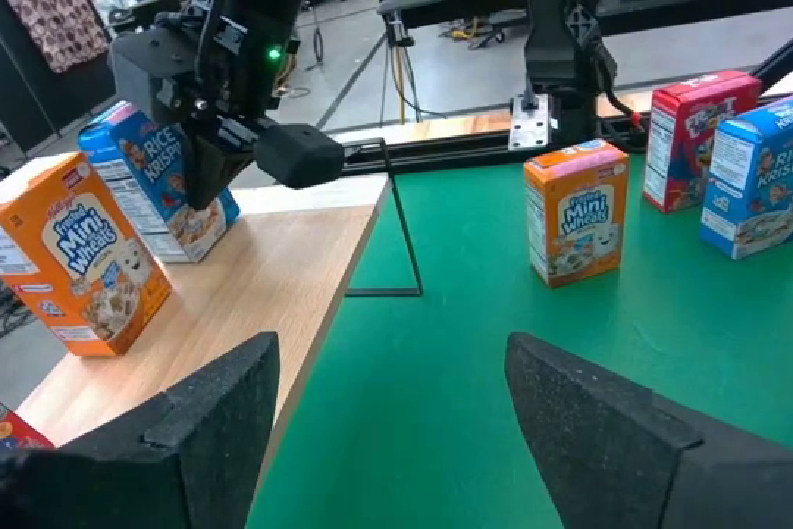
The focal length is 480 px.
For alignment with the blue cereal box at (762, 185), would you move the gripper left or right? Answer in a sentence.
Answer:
In this image, the blue cereal box at (762, 185) sits on the gripper's right.
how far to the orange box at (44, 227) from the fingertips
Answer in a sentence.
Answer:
Measured at the fingertips, my distance to the orange box at (44, 227) is 10.2 inches.
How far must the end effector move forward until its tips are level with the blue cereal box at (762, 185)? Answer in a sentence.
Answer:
Along where the gripper points, the separation between its tips and the blue cereal box at (762, 185) is 11.3 inches.
